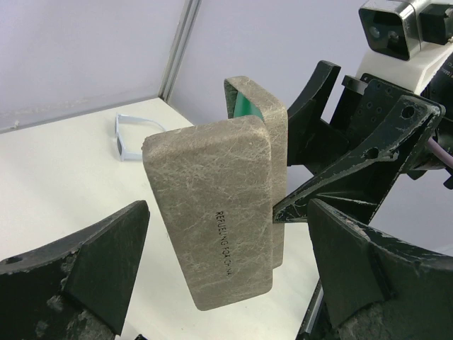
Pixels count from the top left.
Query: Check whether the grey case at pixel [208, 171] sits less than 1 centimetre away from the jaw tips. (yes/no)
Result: No
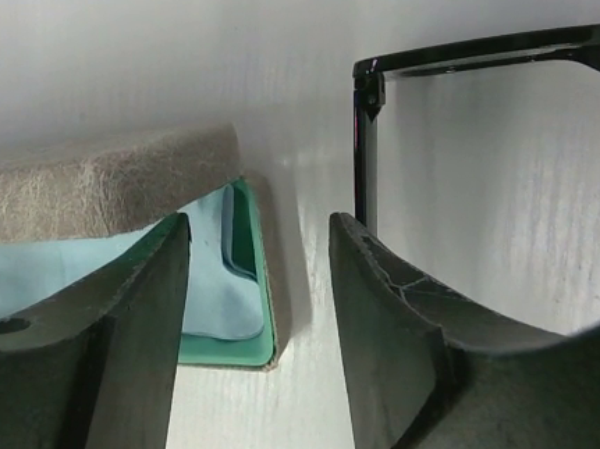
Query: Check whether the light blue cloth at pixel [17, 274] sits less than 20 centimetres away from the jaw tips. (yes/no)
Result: Yes
